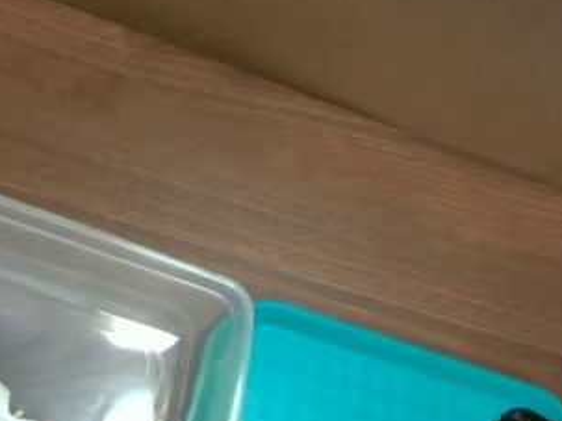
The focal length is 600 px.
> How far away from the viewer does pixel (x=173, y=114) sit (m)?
0.473 meters
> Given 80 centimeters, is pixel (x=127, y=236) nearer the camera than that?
Yes
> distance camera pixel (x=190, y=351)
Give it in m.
0.393 meters
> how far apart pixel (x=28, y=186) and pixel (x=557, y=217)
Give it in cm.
46.5 centimeters
